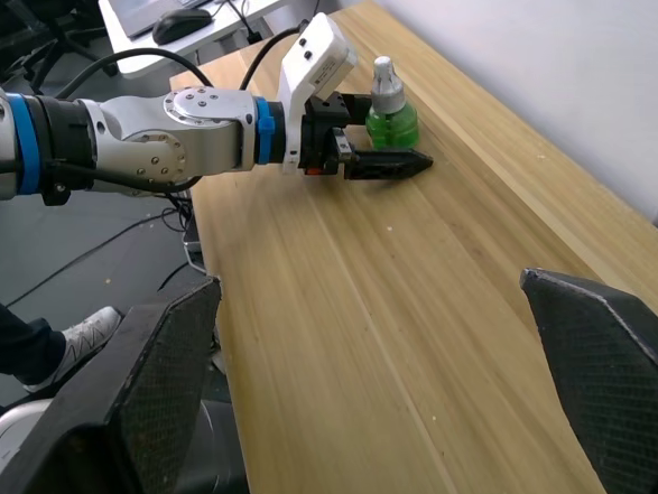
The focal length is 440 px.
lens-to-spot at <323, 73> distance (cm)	29.8
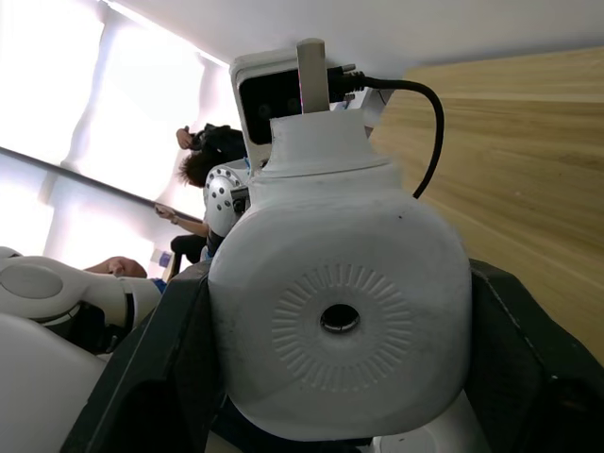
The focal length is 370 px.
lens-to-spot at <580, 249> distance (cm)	28.4
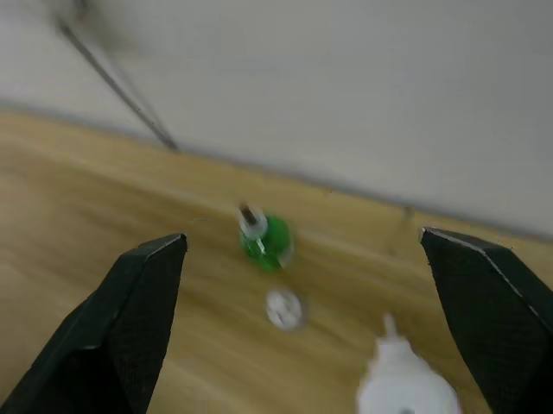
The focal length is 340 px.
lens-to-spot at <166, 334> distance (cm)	8.2
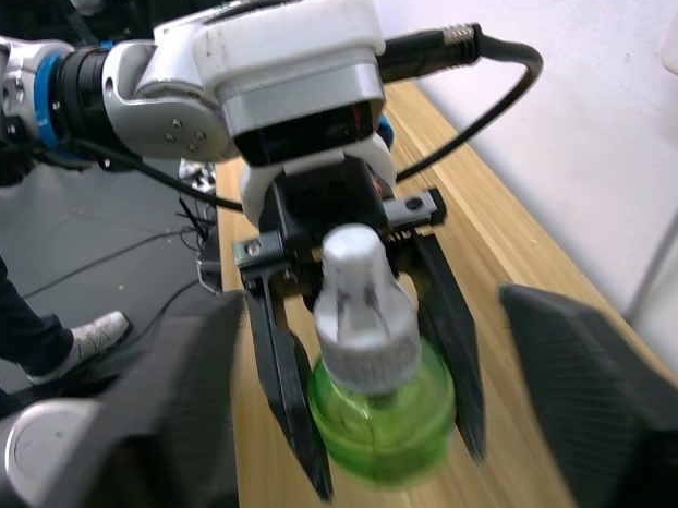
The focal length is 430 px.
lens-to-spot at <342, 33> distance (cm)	9.7
